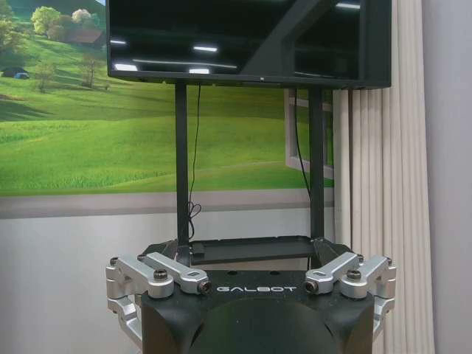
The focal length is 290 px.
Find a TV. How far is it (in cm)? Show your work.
Location: (285, 43)
Endpoints: (108, 44), (390, 44)
Size in pixels = 390 - 108 = 282 px
Actual size ~ 93.9 cm
Distance from the camera = focal length * actual size / size in pixels = 290 * 93.9 / 282 = 96.6 cm
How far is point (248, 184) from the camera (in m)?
1.184
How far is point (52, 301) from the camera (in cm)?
109.5
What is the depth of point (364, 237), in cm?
110.1
